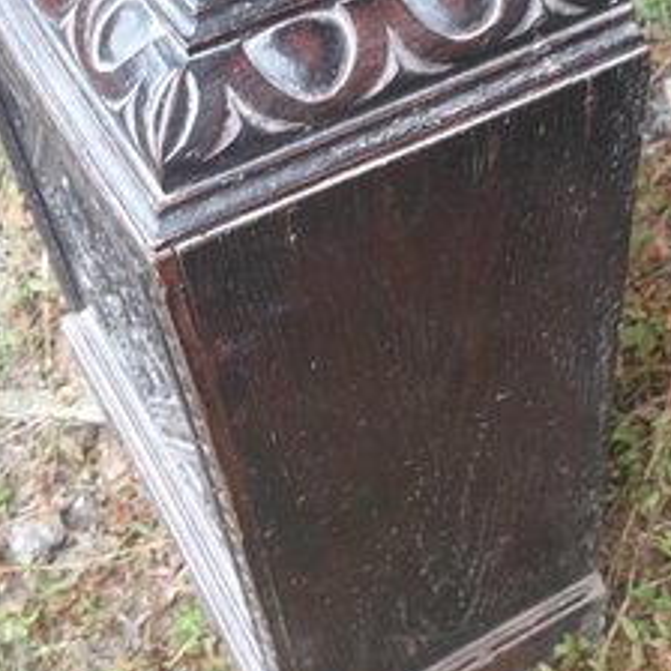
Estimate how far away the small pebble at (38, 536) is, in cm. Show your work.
Edges: (8, 538), (66, 538)
True size ~ 7.7 cm
Size in pixels = 66 - 8 = 58 px
Focal length ~ 1360 px
Depth = focal length * true size / size in pixels = 1360 * 7.7 / 58 = 180.6 cm
